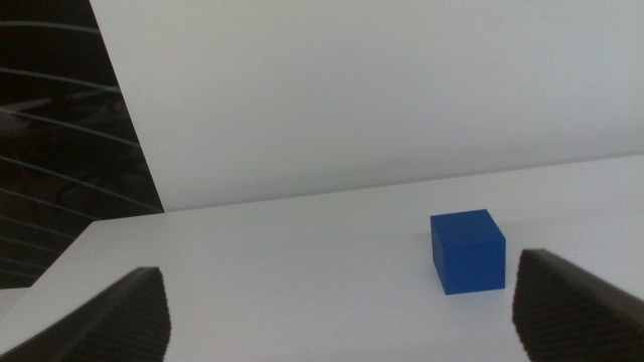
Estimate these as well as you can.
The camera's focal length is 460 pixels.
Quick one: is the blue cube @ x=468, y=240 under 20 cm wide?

yep

